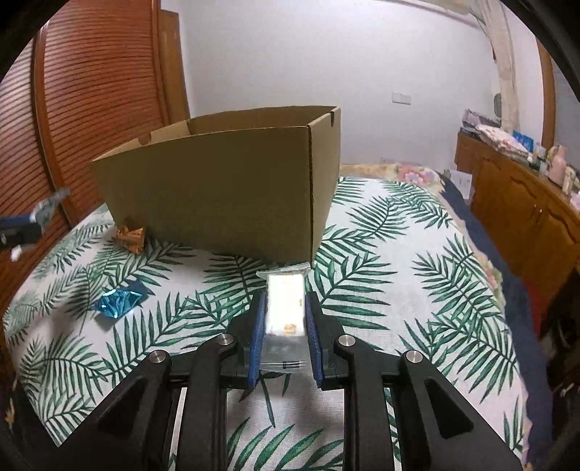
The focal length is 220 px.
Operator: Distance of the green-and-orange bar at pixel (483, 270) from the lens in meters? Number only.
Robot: no green-and-orange bar visible
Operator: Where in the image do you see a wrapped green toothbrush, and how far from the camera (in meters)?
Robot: not in view
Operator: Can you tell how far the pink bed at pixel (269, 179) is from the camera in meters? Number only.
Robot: can't see any pink bed
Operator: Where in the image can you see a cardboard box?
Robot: (225, 188)
